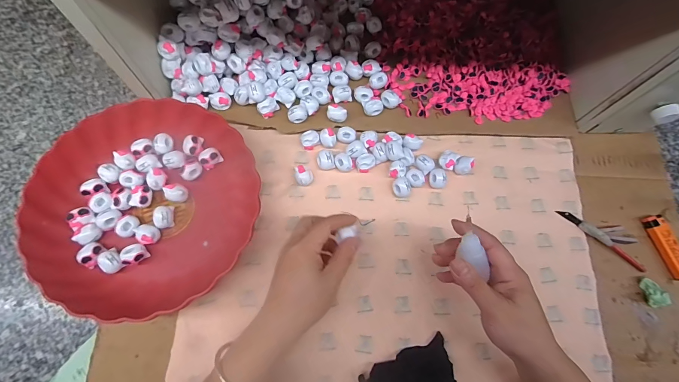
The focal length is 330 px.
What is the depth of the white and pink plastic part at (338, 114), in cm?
42.5
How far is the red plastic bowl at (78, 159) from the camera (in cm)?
37.6
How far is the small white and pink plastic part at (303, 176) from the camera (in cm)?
40.9
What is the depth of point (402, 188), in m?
0.404
